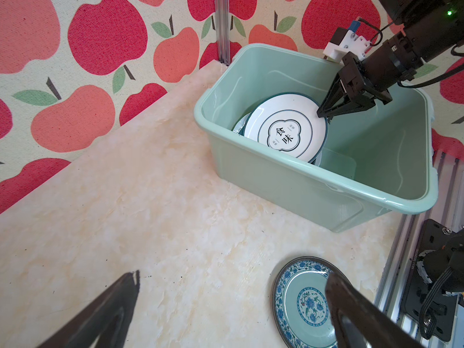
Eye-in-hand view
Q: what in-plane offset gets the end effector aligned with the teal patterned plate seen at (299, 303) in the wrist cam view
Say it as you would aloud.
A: Right five inches, down ten inches
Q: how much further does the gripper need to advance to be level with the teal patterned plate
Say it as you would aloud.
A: Six inches
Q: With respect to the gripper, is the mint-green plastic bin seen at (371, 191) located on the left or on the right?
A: Right
